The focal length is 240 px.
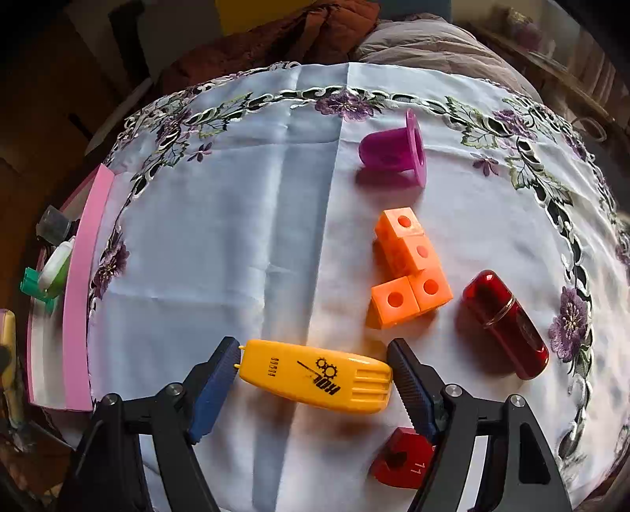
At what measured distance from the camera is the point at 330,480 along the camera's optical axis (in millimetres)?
95

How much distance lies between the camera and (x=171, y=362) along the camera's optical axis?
13.0cm

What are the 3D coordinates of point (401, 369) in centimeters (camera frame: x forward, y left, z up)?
(9.0, -3.6, -3.8)

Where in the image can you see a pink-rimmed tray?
(81,276)

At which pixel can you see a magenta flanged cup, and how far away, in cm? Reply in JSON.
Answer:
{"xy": [394, 152], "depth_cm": 13.4}

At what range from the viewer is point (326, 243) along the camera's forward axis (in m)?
0.145

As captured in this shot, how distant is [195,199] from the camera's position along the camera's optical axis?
0.173m

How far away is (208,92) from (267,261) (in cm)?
30.9

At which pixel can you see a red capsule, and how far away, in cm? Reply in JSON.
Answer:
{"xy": [506, 325], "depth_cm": 9.3}

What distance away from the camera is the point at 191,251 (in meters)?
0.157

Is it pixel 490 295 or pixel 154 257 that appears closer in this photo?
pixel 490 295

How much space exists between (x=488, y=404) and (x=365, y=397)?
0.166ft

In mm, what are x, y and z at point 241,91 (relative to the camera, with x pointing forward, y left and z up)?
(234, 92, 235)

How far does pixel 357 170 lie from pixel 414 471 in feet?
0.622

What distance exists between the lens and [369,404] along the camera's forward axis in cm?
8.8

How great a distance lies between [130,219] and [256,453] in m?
0.222

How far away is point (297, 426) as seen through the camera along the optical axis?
109mm

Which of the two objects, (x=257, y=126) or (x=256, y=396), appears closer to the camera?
(x=256, y=396)

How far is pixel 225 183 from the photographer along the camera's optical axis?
0.573 feet
